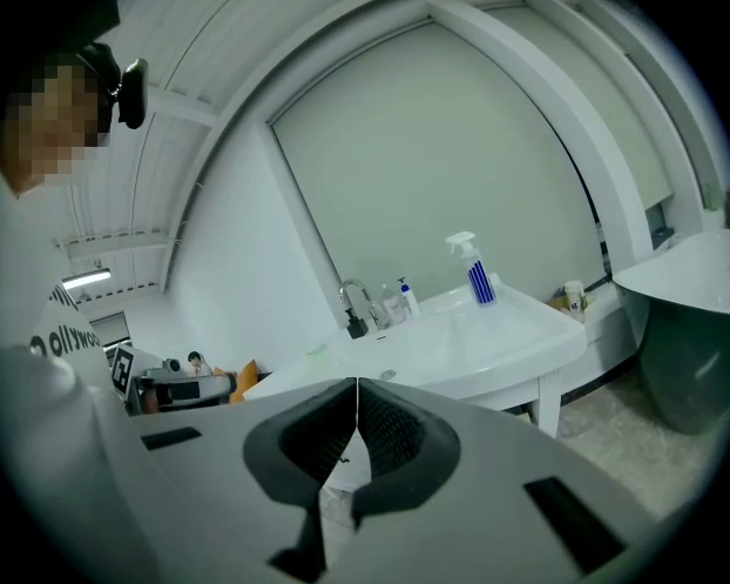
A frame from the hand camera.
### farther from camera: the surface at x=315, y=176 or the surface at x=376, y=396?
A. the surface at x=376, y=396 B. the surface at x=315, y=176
B. the surface at x=315, y=176

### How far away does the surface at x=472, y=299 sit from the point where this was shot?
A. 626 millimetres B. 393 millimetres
A. 626 millimetres

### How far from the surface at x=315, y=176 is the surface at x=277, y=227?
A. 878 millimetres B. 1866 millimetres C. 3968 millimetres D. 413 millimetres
D. 413 millimetres

